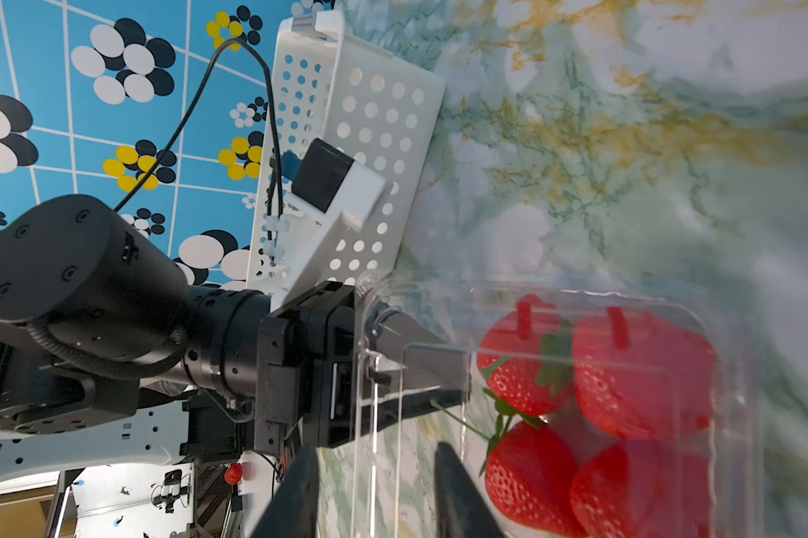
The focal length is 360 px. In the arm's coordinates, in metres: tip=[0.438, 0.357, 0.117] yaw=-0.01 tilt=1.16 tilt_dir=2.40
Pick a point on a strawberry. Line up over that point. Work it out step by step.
Strawberry: pixel (637, 536)
Going straight down, the gripper lands at: (599, 419)
Gap right in the picture ≈ 0.025 m
Gap up in the picture ≈ -0.024 m
Picture right, in the arm's axes = (cos(yaw), sin(yaw)) = (cos(-0.01), sin(-0.01)) = (1.000, -0.010)
Picture up, in the arm's axes = (-sin(yaw), cos(yaw)) = (0.010, 1.000)
Move = gap right × picture right + gap up × picture up = 0.025 × (1.000, -0.010) + (-0.024) × (0.010, 1.000) = (0.025, -0.024) m
New position = tip + move = (0.438, 0.357) + (0.025, -0.024) = (0.463, 0.333) m
Distance to move = √(0.025² + (-0.024)²) = 0.035 m
Lined up to begin with (within 0.02 m)? 0.035 ≥ 0.02, so no
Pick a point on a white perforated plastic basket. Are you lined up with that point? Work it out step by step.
White perforated plastic basket: pixel (357, 98)
Going straight down, the gripper lands at: (599, 419)
Gap right in the picture ≈ -0.094 m
Gap up in the picture ≈ 0.168 m
Picture right, in the arm's axes = (cos(yaw), sin(yaw)) = (cos(-0.01), sin(-0.01)) = (1.000, -0.010)
Picture up, in the arm's axes = (-sin(yaw), cos(yaw)) = (0.010, 1.000)
Move = gap right × picture right + gap up × picture up = -0.094 × (1.000, -0.010) + 0.168 × (0.010, 1.000) = (-0.092, 0.169) m
New position = tip + move = (0.438, 0.357) + (-0.092, 0.169) = (0.346, 0.526) m
Distance to move = √((-0.092)² + 0.169²) = 0.192 m
Lined up (within 0.02 m)? 0.192 ≥ 0.02, so no
